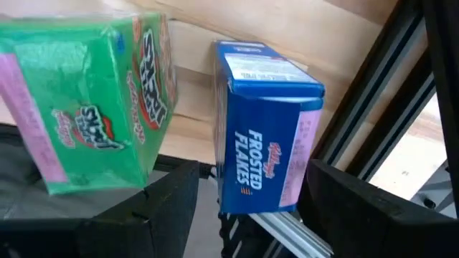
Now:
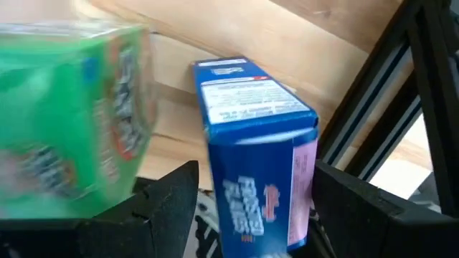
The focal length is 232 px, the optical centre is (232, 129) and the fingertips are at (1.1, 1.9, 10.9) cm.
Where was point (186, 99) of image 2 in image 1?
[204, 81]
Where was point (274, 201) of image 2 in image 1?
[275, 159]
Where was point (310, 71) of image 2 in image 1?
[322, 49]
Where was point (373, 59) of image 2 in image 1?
[385, 33]
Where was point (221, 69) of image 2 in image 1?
[242, 47]
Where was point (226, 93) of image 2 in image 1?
[247, 62]
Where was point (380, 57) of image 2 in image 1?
[393, 30]
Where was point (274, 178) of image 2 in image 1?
[278, 137]
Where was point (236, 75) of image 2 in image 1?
[255, 53]
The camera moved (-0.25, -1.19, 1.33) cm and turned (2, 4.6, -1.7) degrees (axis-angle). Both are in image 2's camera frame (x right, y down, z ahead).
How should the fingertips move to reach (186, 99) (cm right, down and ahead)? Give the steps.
In image 1: (204, 81)
Lens distortion: small
Corrected for the turn = (204, 81) rotated by (-2, -4.6, 1.7) degrees = (186, 88)
Disparity in y = 88 - 99 = -11 px
Pixels from centre = 88 - 129 = -41 px
Depth = (focal length · move down - pixels from centre · move ahead) / disparity = (232 · (-1.19) - (-41) · 1.33) / (-11) = (-276.08 - (-54.53)) / (-11) = -221.55 / (-11) = 20.1 cm
Right of the camera = (x - centre x) · depth / focal length = (186 - 232) · 20.1 / 232 = -4.0 cm
Down from the camera = (y - centre y) · depth / focal length = (99 - 129) · 20.1 / 232 = -2.6 cm
Offset = (right, down, depth) - fingertips = (-4.0, -2.6, 20.1) - (1.1, 1.9, 10.9) = (-5.1, -4.5, 9.2) cm
Between the fingers? no
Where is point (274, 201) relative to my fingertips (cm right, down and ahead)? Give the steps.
In image 1: (275, 159)
Lens distortion: small
Corrected for the turn = (275, 159) rotated by (-2, -4.6, 1.7) degrees = (255, 168)
Disparity in y = 168 - 201 = -33 px
Pixels from centre = 168 - 129 = 39 px
Depth = (focal length · move down - pixels from centre · move ahead) / disparity = (232 · (-1.19) - 39 · 1.33) / (-33) = (-276.08 - 51.87) / (-33) = -327.95 / (-33) = 9.9 cm
Right of the camera = (x - centre x) · depth / focal length = (274 - 232) · 9.9 / 232 = 1.8 cm
Down from the camera = (y - centre y) · depth / focal length = (201 - 129) · 9.9 / 232 = 3.1 cm
Offset = (right, down, depth) - fingertips = (1.8, 3.1, 9.9) - (1.1, 1.9, 10.9) = (0.7, 1.2, -1.0) cm
Between the fingers? yes
